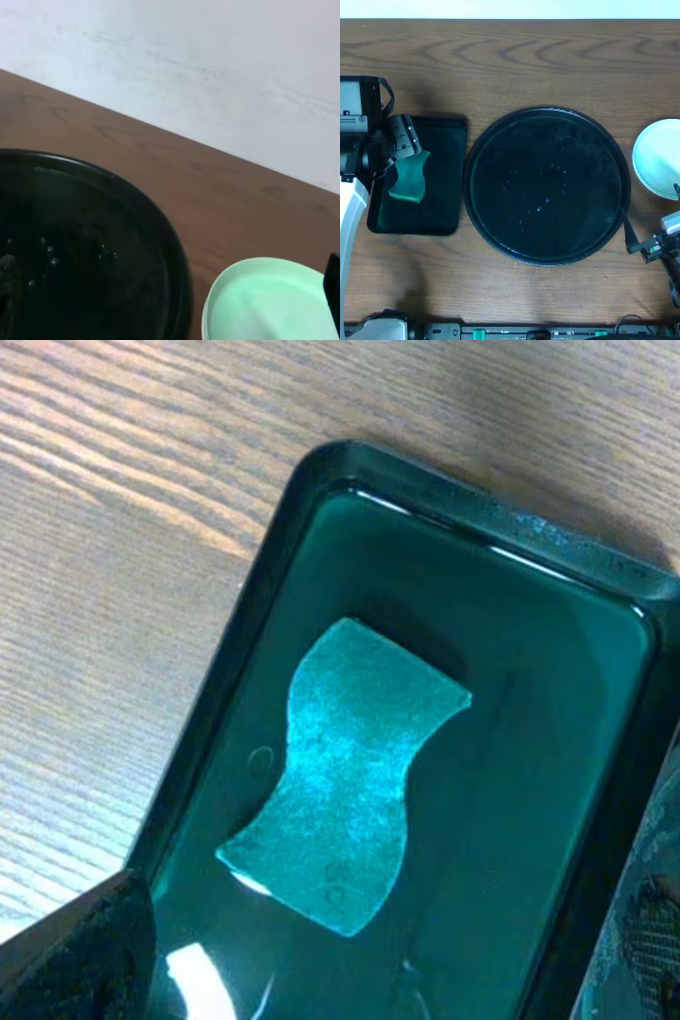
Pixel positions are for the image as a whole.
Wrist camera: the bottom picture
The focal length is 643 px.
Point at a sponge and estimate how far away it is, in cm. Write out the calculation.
Location: (341, 778)
Edges: (288, 906), (402, 648)
Size in the image = sqrt((402 - 288)^2 + (906 - 648)^2) = 282 px
True size: about 11.5 cm
Depth = focal length * true size / size in the image = 643 * 11.5 / 282 = 26.2 cm
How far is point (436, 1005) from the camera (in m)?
0.28
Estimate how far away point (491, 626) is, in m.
0.30
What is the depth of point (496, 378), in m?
0.31
